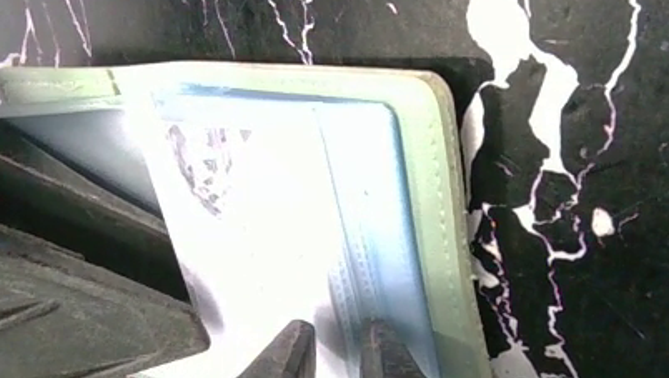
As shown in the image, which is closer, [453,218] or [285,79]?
[453,218]

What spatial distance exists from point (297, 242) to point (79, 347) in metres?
0.06

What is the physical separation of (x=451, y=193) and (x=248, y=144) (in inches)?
1.86

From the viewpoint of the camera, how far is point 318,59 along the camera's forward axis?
0.15 meters

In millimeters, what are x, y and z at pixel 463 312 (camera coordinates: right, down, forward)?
(25, 23, 134)

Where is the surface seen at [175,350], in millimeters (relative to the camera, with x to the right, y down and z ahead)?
(-38, 39, 174)

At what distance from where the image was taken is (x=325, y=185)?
0.466 ft

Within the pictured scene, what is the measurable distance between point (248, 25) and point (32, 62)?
11.1cm

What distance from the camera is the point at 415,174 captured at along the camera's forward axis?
0.13 metres

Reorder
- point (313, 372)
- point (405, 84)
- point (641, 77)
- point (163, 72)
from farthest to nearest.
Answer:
1. point (163, 72)
2. point (313, 372)
3. point (405, 84)
4. point (641, 77)

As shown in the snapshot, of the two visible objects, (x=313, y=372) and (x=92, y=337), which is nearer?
(x=313, y=372)

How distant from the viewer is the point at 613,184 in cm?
11.0

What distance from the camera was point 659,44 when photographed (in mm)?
98

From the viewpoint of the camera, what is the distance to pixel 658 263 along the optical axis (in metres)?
0.11

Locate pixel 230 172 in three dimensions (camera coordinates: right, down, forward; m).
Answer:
(-0.022, -0.003, 0.158)

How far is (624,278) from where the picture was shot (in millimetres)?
114

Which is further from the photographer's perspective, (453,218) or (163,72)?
(163,72)

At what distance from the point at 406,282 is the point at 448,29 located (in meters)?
0.05

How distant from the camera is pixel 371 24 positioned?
0.13 m

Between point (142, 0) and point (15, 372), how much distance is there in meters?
0.10

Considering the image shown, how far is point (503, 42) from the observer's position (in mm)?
115

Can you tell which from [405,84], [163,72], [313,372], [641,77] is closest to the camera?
[641,77]
